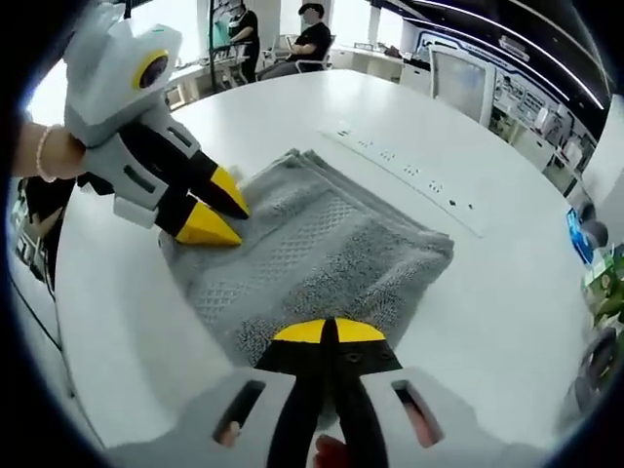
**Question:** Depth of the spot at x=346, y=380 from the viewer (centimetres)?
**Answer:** 5.8 centimetres.

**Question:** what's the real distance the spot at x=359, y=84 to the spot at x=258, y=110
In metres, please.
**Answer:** 0.399 metres.

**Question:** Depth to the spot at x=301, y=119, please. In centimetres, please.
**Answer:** 34.0 centimetres.

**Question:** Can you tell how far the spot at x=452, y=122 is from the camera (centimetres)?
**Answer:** 44.2 centimetres.

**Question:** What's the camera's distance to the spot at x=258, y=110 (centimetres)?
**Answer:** 37.0 centimetres.

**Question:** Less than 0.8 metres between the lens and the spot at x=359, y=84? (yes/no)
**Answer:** Yes.

